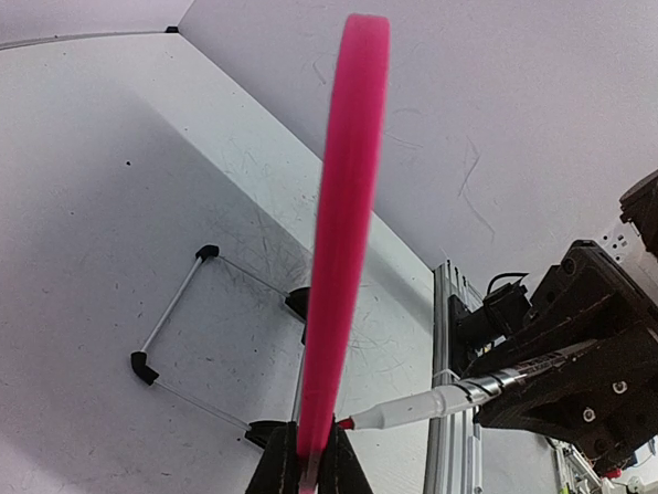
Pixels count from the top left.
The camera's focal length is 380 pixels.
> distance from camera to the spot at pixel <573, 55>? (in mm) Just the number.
518
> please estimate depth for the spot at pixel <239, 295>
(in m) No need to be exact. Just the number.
0.35
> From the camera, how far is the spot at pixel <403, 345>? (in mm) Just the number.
501
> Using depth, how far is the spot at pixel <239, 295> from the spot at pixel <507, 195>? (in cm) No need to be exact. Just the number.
55
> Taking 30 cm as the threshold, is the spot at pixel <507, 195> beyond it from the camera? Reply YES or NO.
YES.
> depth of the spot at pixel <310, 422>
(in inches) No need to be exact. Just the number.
3
